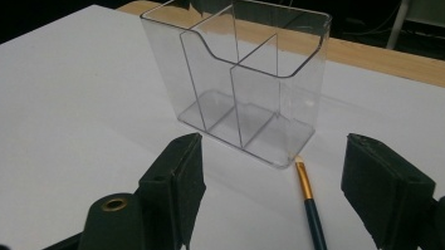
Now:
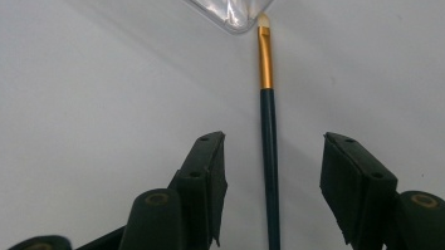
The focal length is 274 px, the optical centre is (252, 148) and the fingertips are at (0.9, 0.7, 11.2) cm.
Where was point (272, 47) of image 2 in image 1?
[307, 173]
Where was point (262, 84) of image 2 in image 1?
[304, 197]
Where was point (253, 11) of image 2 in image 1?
[291, 155]
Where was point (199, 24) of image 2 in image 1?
[254, 166]
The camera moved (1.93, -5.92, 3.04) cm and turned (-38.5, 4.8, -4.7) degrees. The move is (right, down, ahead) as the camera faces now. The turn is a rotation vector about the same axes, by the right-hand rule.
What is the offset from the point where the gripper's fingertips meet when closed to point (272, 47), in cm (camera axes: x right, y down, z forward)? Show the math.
Same point in image 1: (307, 173)
Lens distortion: small
Without the rotation = (307, 173) rotated by (38.5, -4.8, 4.7) degrees = (296, -26)
Parallax in y = -26 - 47 = -73 px
Pixels from centre = -26 - 148 = -174 px
Depth = (focal length * move down - pixels from centre * move ahead) / parallax = (274 * (-5.92) - (-174) * 3.04) / (-73) = (-1622.08 - (-528.96)) / (-73) = -1093.12 / (-73) = 15.0 cm
Right of the camera = (x - centre x) * depth / focal length = (272 - 252) * 15.0 / 274 = 1.1 cm
Down from the camera = (y - centre y) * depth / focal length = (47 - 148) * 15.0 / 274 = -5.5 cm
Offset = (right, down, depth) - fingertips = (1.1, -5.5, 15.0) - (0.9, 0.7, 11.2) = (0.2, -6.2, 3.8) cm
If I closed now, would that point be between the fingertips? no
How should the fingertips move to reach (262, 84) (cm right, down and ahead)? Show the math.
Same point in image 1: (304, 197)
Lens distortion: small
Without the rotation = (304, 197) rotated by (38.5, -4.8, 4.7) degrees = (288, 5)
Parallax in y = 5 - 84 = -79 px
Pixels from centre = 5 - 148 = -143 px
Depth = (focal length * move down - pixels from centre * move ahead) / parallax = (274 * (-5.92) - (-143) * 3.04) / (-79) = (-1622.08 - (-434.72)) / (-79) = -1187.36 / (-79) = 15.0 cm
Right of the camera = (x - centre x) * depth / focal length = (262 - 252) * 15.0 / 274 = 0.5 cm
Down from the camera = (y - centre y) * depth / focal length = (84 - 148) * 15.0 / 274 = -3.5 cm
Offset = (right, down, depth) - fingertips = (0.5, -3.5, 15.0) - (0.9, 0.7, 11.2) = (-0.4, -4.2, 3.8) cm
If I closed now, would that point be between the fingertips? no
